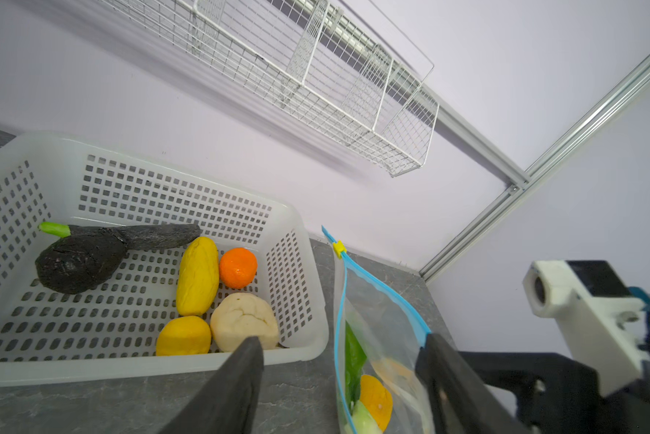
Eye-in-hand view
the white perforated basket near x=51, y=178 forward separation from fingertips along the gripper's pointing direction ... 22.3 centimetres
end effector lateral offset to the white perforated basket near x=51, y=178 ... Left 34.0 centimetres
